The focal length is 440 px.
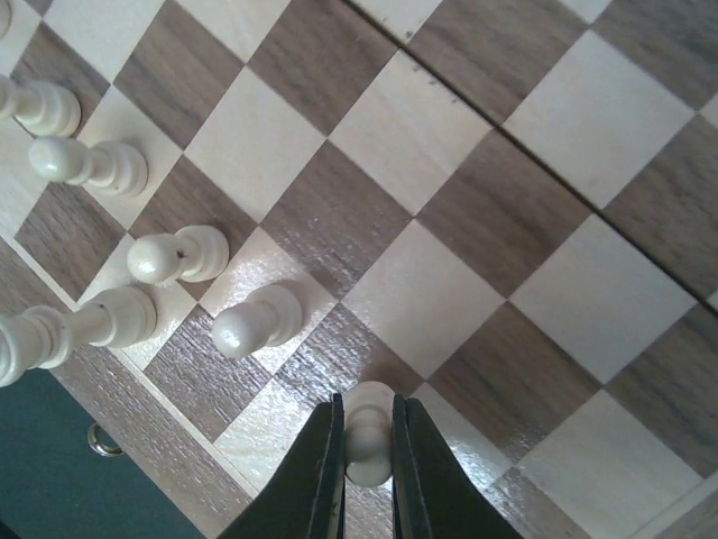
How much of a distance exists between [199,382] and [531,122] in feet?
0.372

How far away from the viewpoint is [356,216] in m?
0.114

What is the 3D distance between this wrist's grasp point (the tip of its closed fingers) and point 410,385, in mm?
23

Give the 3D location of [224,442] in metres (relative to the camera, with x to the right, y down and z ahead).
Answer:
(-0.038, 0.051, 0.129)

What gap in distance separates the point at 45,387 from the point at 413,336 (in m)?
0.150

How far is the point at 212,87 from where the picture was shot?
0.391ft

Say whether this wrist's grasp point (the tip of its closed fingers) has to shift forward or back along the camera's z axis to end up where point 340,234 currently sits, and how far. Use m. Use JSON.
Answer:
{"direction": "forward", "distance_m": 0.019}

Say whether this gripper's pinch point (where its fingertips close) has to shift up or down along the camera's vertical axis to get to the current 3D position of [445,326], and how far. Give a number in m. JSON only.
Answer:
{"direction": "up", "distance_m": 0.019}

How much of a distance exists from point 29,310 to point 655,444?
5.93 inches

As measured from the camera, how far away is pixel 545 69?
10.1 cm

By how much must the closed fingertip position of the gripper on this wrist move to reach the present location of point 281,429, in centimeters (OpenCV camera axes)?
(-2.4, 1.2, 2.9)

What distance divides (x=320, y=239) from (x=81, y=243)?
0.077 m

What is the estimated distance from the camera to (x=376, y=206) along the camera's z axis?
0.368 feet

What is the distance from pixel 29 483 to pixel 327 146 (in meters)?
0.182

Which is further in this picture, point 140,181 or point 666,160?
point 140,181

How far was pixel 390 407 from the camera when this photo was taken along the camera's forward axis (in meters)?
0.097

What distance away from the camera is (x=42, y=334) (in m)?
0.096

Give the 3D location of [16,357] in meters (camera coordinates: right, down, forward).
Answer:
(-0.069, 0.018, 0.089)

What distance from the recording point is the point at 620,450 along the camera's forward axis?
105 mm

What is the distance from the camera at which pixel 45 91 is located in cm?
12.1

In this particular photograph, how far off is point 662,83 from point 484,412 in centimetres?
8.6

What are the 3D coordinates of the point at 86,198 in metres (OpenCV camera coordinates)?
(-0.081, -0.022, 0.131)

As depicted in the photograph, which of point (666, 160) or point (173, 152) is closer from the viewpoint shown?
point (666, 160)

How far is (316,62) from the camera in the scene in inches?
4.42

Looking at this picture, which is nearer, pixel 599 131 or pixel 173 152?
pixel 599 131
